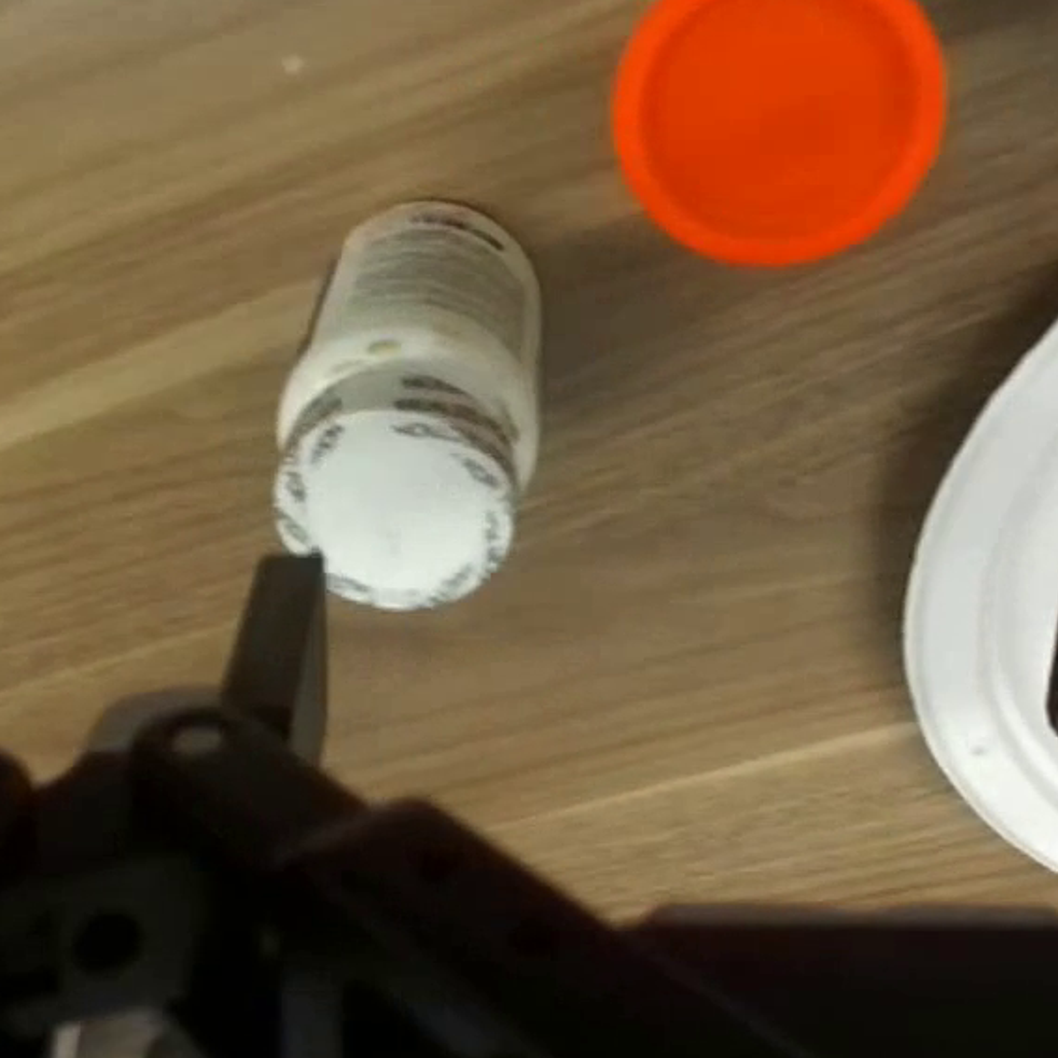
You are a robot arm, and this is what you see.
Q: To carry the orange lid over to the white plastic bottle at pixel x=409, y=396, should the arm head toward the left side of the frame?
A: Yes.
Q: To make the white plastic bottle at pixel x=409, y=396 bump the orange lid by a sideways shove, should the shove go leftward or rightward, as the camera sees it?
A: Rightward.
